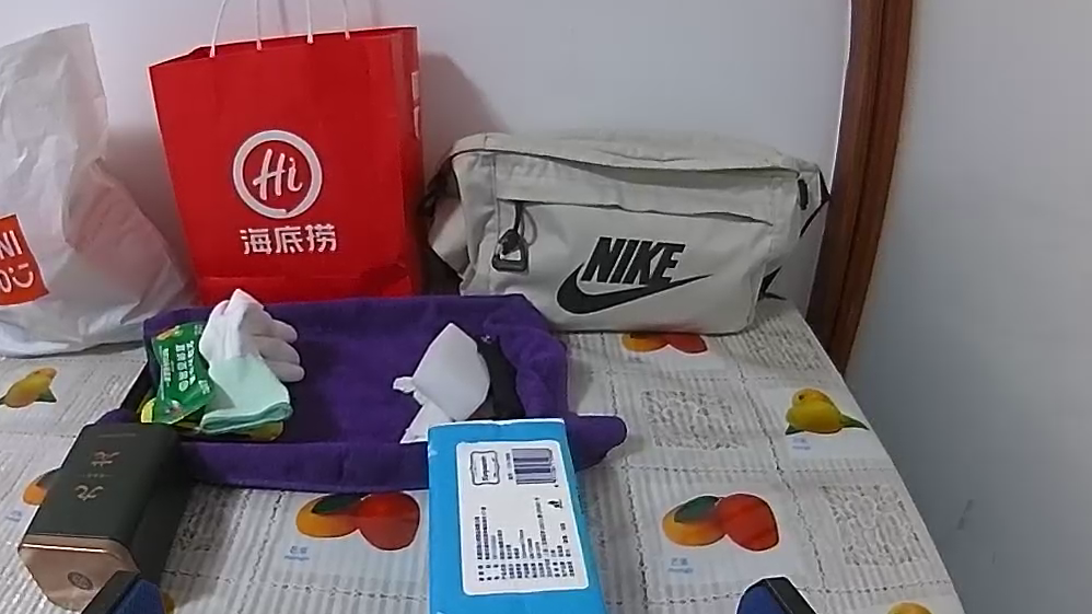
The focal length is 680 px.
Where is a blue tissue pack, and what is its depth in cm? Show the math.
Location: (512, 545)
Endpoints: (429, 554), (592, 545)
Size in pixels = sqrt((592 - 429)^2 + (554 - 545)^2) = 163 px
Real size: about 8.7 cm
Distance from the camera = focal length * real size / size in pixels = 680 * 8.7 / 163 = 36.3 cm
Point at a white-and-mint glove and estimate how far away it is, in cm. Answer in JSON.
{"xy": [253, 365], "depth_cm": 50.2}
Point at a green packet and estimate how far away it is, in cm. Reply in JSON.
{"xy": [178, 372], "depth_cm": 50.8}
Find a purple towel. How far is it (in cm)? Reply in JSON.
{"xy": [373, 408], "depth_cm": 53.8}
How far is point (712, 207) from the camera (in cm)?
57.6
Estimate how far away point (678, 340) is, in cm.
62.2
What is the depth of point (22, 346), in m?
0.620
